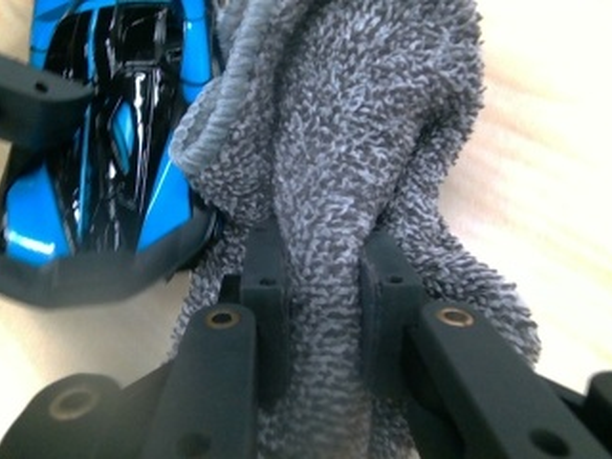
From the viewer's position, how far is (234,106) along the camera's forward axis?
0.254 ft

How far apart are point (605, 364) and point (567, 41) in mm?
103

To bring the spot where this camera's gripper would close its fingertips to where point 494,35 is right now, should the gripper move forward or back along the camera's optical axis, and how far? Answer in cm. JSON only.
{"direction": "forward", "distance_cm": 3.4}

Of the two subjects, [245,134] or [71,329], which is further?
[71,329]

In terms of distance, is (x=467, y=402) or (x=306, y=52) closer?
(x=467, y=402)

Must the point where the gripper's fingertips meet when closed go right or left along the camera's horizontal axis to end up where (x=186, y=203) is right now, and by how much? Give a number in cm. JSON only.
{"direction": "left", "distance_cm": 2.9}

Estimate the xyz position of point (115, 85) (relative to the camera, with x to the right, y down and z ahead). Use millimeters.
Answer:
(-53, -40, 111)

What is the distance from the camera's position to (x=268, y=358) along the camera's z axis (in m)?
0.067

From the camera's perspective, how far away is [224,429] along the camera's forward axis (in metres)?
0.044

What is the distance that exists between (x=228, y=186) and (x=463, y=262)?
0.048 m

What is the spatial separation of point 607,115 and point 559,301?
2.44 inches

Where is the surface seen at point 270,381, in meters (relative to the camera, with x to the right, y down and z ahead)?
(-0.006, 0.025, 0.068)

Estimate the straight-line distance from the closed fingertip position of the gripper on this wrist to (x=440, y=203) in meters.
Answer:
0.045

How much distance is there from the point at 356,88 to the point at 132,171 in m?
0.063

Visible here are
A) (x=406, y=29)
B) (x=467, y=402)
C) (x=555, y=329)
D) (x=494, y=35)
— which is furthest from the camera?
(x=494, y=35)

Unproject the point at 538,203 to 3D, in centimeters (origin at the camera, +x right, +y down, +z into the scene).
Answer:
(6.8, -0.8, 12.7)

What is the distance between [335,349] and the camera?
0.073 meters

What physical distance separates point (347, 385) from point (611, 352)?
0.270 feet

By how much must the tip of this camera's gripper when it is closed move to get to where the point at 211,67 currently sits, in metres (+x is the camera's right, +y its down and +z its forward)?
(-0.029, -0.055, 0.009)

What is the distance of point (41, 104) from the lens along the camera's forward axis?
90 millimetres

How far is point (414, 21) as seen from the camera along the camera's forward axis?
0.258ft

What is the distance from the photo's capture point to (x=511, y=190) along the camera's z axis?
12.8 centimetres

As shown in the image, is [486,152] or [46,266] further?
[486,152]

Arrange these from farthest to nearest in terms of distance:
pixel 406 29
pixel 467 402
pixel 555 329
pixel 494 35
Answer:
pixel 494 35 > pixel 555 329 > pixel 406 29 > pixel 467 402

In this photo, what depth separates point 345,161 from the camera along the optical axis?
0.077 meters

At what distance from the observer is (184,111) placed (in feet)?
0.372

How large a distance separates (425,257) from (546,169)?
0.237 ft
